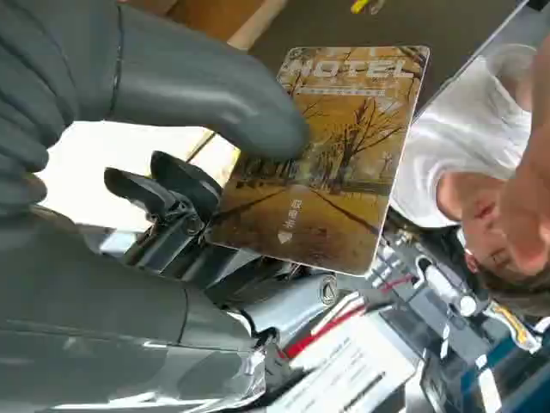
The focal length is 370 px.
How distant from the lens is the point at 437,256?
2.05m

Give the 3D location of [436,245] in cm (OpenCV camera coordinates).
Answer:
(92.4, 22.5, 206.3)

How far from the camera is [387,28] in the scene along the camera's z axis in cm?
35.3

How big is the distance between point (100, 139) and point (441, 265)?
2.00 metres

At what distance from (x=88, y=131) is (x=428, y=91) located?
1.172 ft

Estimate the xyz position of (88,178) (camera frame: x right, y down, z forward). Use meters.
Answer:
(-0.228, -0.034, 0.472)

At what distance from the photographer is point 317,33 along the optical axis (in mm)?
408

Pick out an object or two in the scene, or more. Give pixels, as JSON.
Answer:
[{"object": "hotel card", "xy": [328, 155]}]

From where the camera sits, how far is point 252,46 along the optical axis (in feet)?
1.54

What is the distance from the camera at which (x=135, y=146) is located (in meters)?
0.48

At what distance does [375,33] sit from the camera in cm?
35.9

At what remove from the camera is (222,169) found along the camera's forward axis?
2.070 feet

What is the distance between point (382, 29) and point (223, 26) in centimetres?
16.8

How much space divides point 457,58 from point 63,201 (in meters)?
0.46

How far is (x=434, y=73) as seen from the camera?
30.6 centimetres
